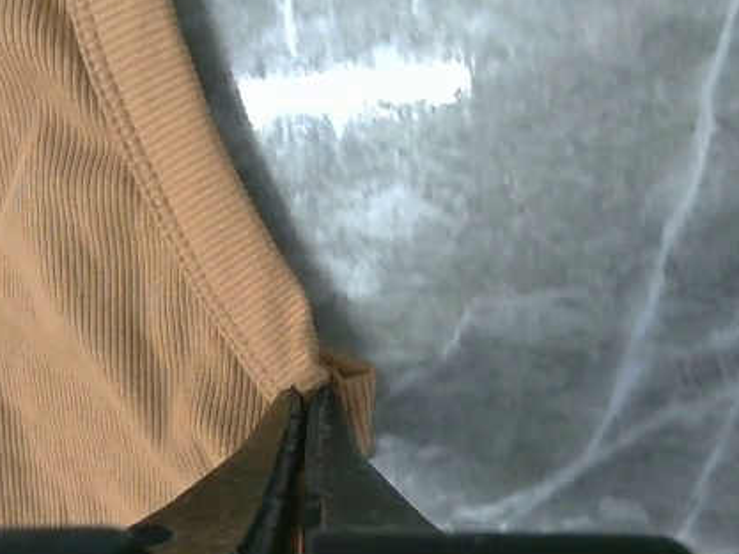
depth to the spot at <54, 204> (metres) = 0.16
camera range to the spot at <653, 45> (metres) = 0.12
farther object (the spot at <222, 296> | the spot at <442, 82>) = spot at <222, 296>
the spot at <0, 494> distance to camera (metres) = 0.20
less depth (the spot at <256, 370> vs the spot at <521, 163>) = spot at <521, 163>
point-to-point distance the spot at <442, 82>–the spot at <0, 494> (metres) = 0.17
distance between the spot at <521, 163> and the spot at <256, 370> (metres) = 0.07
est. distance the spot at <222, 296> to the spot at <653, 45> (metres) = 0.10
